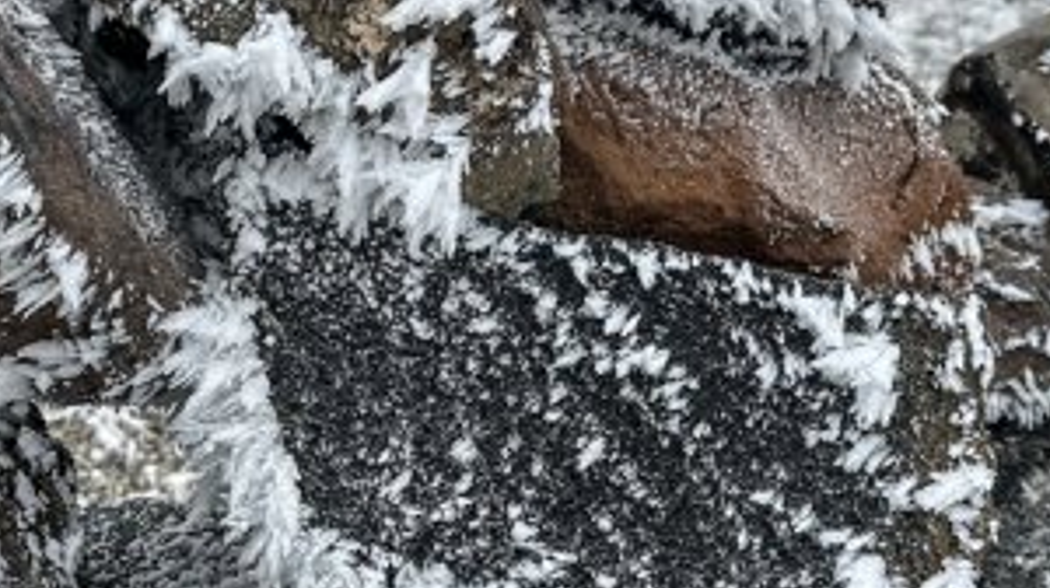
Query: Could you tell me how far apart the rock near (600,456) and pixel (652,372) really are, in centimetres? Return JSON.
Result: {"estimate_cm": 4.5}
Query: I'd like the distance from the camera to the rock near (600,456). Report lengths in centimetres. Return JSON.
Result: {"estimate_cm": 84.0}
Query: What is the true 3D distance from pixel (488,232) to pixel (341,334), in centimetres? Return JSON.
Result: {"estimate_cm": 8.1}
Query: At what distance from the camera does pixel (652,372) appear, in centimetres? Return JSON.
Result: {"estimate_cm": 84.9}
